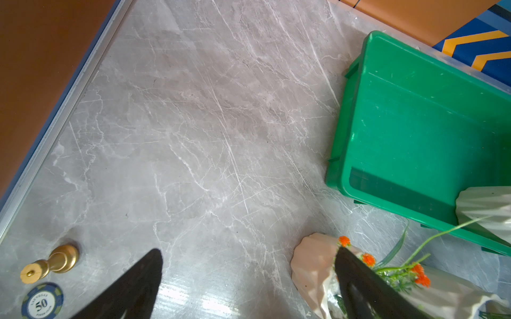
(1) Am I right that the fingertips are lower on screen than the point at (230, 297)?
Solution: no
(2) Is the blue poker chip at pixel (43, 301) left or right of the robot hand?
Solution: left
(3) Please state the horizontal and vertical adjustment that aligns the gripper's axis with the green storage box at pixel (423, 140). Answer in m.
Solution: right by 0.319 m, down by 0.036 m
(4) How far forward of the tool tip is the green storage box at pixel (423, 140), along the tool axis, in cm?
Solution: 24.5 cm
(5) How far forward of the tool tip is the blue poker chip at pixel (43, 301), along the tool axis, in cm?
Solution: 5.0 cm
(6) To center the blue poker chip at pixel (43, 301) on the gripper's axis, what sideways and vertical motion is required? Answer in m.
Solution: left by 0.238 m, down by 0.144 m
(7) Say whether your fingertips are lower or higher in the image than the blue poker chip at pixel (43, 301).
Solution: higher
